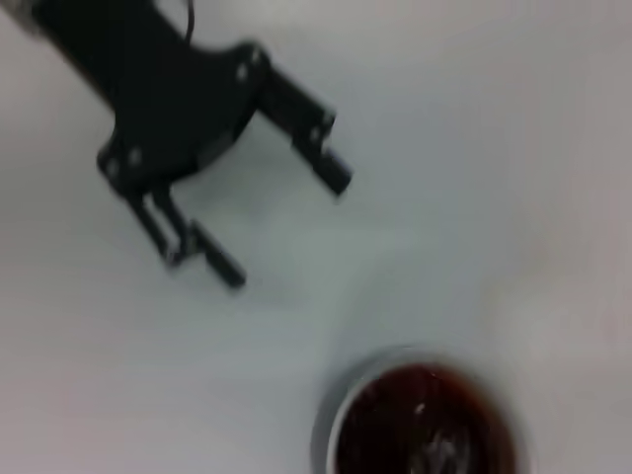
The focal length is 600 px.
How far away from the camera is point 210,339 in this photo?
0.318 m

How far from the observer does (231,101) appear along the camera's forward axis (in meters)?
0.224

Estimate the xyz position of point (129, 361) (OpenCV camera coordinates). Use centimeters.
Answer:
(-10.1, 6.5, 31.5)

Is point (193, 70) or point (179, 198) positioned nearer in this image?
point (193, 70)

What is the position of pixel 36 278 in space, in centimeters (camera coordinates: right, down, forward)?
(-15.5, 2.2, 32.6)

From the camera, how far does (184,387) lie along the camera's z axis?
0.312 m

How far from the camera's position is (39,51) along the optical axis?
14.14 inches

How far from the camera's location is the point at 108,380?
0.313m

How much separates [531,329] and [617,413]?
0.059m

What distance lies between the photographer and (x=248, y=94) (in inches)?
8.84

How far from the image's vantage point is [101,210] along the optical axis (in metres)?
0.336

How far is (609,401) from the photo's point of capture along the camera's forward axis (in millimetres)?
311

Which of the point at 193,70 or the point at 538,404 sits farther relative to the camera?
the point at 538,404

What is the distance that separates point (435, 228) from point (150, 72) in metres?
0.176

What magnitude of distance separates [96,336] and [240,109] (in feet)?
0.539

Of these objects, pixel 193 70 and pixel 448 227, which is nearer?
pixel 193 70

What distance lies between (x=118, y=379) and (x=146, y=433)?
3.1cm

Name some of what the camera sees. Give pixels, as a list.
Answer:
- cup [420, 426]
